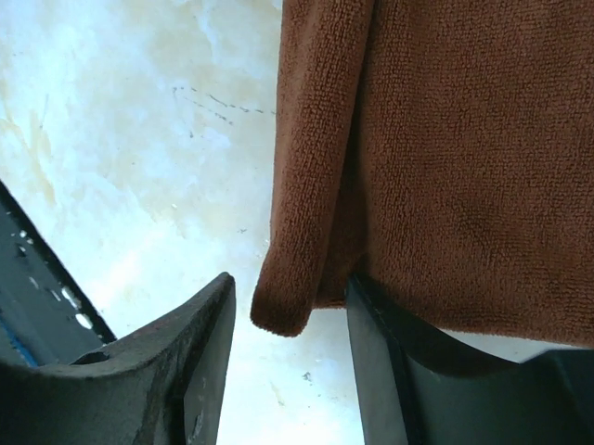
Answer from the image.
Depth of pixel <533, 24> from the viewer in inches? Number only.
4.3
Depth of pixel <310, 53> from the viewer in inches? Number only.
4.9
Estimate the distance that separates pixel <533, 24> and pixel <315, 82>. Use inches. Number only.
2.5
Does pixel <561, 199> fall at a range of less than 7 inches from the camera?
yes
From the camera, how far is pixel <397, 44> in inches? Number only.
4.9
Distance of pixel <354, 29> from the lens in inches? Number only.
4.7
